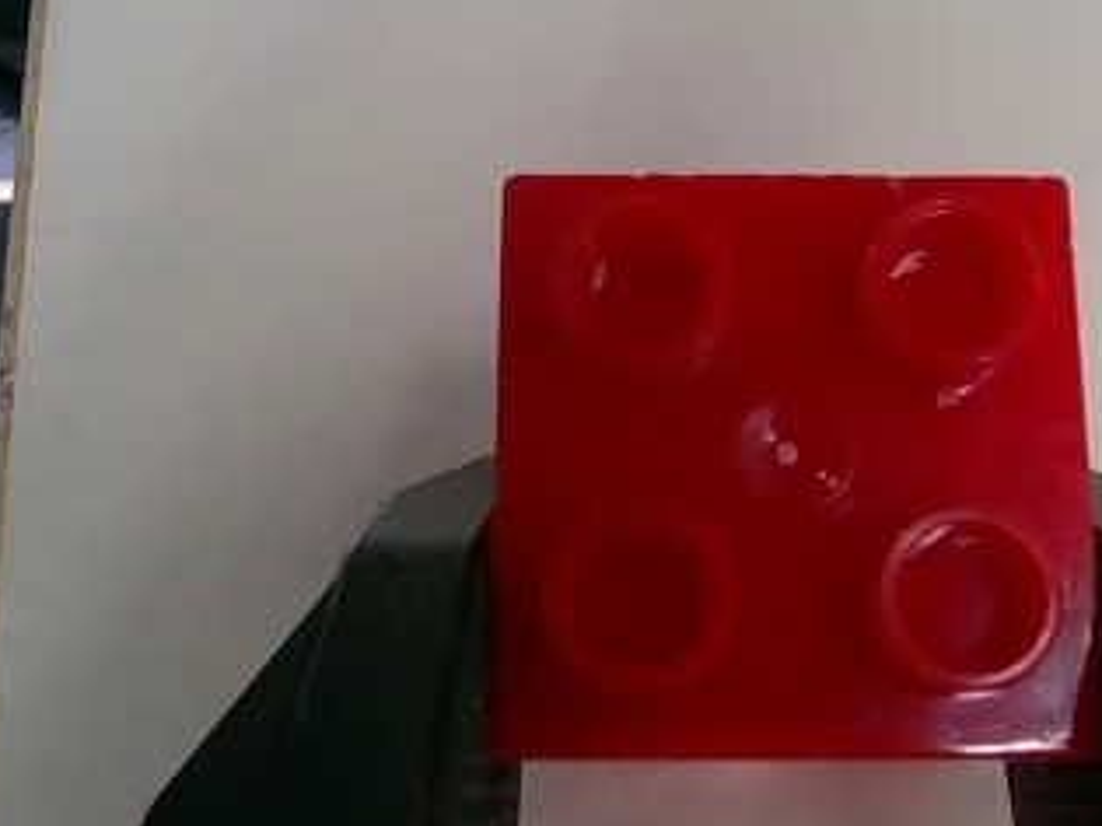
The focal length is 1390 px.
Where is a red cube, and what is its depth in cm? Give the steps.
Location: (785, 470)
Opposite edges: (498, 467), (1089, 467)
Size in pixels = 1089 - 498 = 591 px
True size ~ 3.2 cm
Distance = focal length * true size / size in pixels = 1390 * 3.2 / 591 = 7.5 cm
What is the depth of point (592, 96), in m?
0.120
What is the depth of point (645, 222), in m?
0.078
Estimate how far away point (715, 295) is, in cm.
7.6
